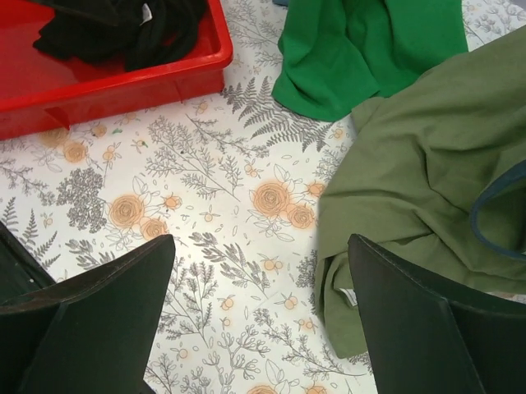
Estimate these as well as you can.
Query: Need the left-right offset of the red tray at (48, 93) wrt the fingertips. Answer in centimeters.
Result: left by 22.5 centimeters
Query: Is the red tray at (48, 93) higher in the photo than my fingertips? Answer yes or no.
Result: yes
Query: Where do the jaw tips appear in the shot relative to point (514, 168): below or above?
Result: below
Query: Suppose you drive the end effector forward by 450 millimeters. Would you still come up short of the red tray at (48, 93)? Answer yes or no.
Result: no
